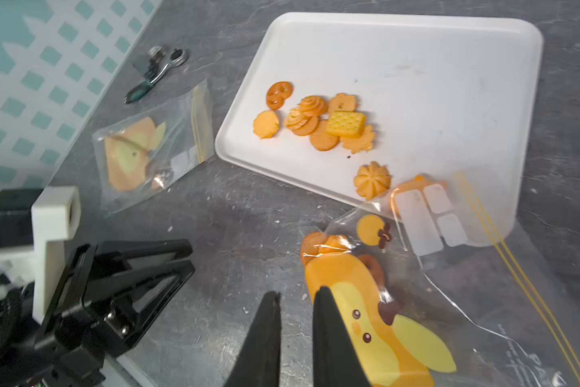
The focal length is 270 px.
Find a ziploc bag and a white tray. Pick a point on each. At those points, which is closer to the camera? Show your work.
Ziploc bag: at (158, 144), depth ~ 47.9 cm
White tray: at (441, 76), depth ~ 35.6 cm
Comparison: 35.6 < 47.9
Closer to the camera: white tray
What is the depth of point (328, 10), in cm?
47.1
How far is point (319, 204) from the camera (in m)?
0.35
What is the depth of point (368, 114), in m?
0.37
